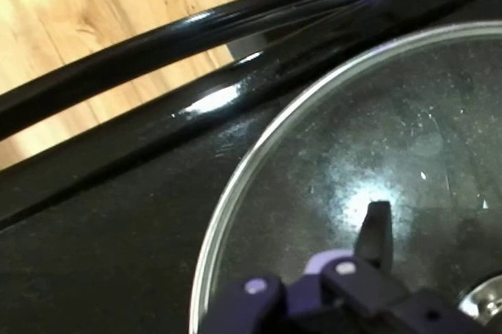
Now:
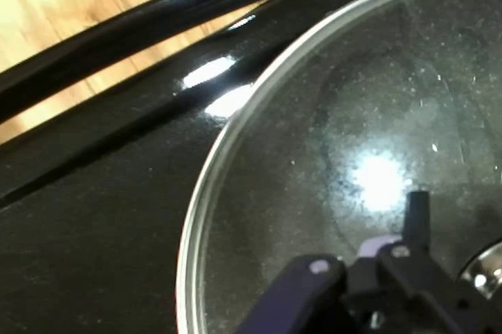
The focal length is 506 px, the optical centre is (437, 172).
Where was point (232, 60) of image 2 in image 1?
[236, 93]
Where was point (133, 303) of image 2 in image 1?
[128, 322]
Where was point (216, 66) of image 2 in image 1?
[220, 98]
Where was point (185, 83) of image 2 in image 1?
[190, 114]
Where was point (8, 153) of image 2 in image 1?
[15, 175]
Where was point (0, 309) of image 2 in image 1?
out of view
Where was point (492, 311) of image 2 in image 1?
on the gripper
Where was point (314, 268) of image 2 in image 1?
on the gripper
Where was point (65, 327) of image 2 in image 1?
out of view
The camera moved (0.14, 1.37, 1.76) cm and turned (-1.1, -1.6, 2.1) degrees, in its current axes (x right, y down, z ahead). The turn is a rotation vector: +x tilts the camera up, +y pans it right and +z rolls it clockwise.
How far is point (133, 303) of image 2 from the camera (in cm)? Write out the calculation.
Match in image 1: (128, 322)
Lens distortion: small
Without the rotation = (128, 322) rotated by (1.1, 1.6, -2.1) degrees = (154, 320)
Disparity in x = 154 - 133 = 21 px
Pixels from centre = 154 - 437 = -283 px
Depth = (focal length * move right - pixels from centre * move ahead) / disparity = (506 * 0.14 - (-283) * 1.76) / 21 = (70.84 - (-498.08)) / 21 = 568.92 / 21 = 27.1 cm
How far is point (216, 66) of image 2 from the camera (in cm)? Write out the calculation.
Match in image 1: (220, 98)
Lens distortion: small
Without the rotation = (220, 98) rotated by (1.1, 1.6, -2.1) degrees = (233, 97)
Disparity in y = 97 - 66 = 31 px
Pixels from centre = 97 - 172 = -75 px
Depth = (focal length * move down - pixels from centre * move ahead) / disparity = (506 * 1.37 - (-75) * 1.76) / 31 = (693.22 - (-132)) / 31 = 825.22 / 31 = 26.6 cm
